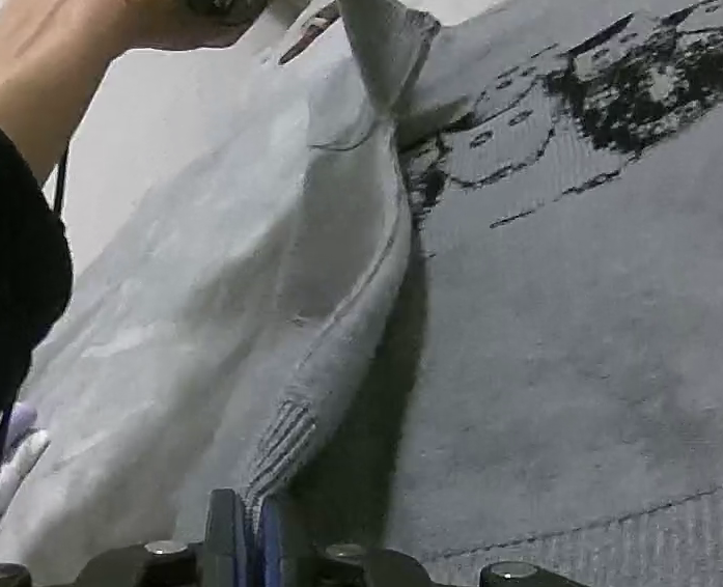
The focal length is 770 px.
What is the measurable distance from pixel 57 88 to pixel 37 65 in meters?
0.01

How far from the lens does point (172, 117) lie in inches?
78.31

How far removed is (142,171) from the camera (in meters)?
1.82

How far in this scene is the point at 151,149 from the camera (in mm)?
1878

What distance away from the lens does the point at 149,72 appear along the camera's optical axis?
1.98m

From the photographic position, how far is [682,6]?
1.111ft

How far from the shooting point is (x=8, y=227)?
0.813ft

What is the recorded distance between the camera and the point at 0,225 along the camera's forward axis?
0.25 meters

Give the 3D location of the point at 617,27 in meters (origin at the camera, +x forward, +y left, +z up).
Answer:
(0.366, -0.135, 0.136)

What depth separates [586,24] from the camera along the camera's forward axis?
15.50 inches

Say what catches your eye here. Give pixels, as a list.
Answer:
- grey knit sweater (704,254)

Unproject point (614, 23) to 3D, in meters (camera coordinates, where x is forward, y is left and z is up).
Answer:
(0.373, -0.136, 0.140)
